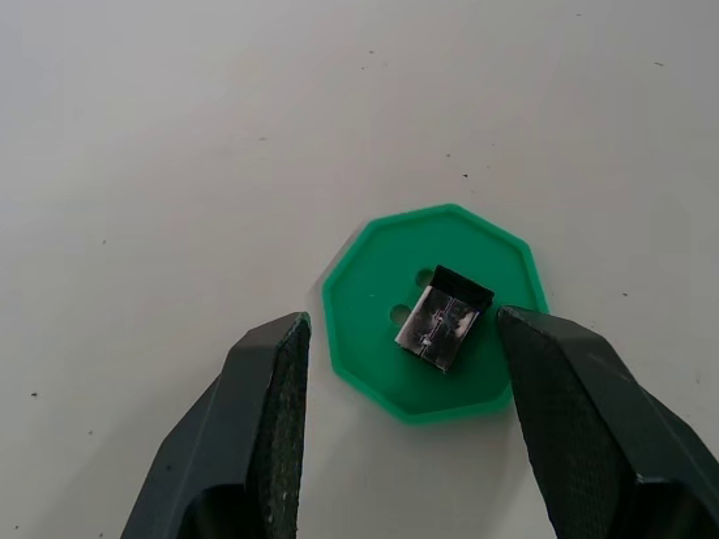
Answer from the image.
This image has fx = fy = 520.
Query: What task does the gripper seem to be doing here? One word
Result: Grasping
Query: The surface at (345,217): less than 0.08 m from camera?
Result: No.
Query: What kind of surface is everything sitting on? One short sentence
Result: It's a plain, off-white surface with small dark specks scattered on it.
Query: Tell me how far into the scene the surface at (235,206) sits, measured from the camera.
Result: It's roughly 0.13 m from the lens.
Query: In this picture, how far from the camera is the green octagonal disc located at (369,278)?
Result: 0.11 m from the camera.
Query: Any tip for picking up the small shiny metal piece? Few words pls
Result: Grip its sides gently
Query: If I'm looking through this camera, how far away is the surface at (289,323)?
Result: That's 0.09 m.
